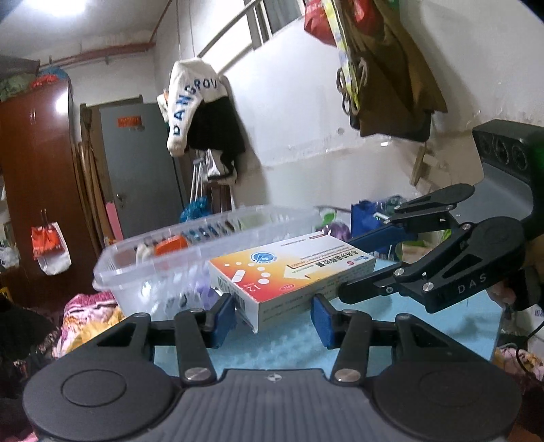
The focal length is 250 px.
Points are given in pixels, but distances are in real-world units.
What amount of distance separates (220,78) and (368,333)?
5.979ft

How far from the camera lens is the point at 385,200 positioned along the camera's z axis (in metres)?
0.86

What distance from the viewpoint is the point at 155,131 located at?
242.7cm

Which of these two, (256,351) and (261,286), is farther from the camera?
(256,351)

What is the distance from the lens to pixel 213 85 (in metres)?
1.37

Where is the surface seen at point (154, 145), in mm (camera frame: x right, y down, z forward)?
(-1299, -1070, 2450)

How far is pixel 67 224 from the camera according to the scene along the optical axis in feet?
5.67

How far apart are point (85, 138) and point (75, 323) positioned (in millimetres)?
2327

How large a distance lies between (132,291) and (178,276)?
2.03 inches

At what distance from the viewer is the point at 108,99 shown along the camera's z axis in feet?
7.12

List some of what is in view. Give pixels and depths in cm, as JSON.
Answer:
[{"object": "blue table", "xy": [289, 347], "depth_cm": 27.3}]

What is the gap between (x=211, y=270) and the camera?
0.595ft

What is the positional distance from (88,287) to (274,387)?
2.54 metres

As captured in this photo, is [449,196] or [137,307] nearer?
[449,196]

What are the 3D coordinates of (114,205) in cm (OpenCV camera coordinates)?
(-165.4, -37.5, 226.6)

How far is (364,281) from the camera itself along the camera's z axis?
0.558 feet

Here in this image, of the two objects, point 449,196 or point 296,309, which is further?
point 449,196

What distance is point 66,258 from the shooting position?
5.555ft
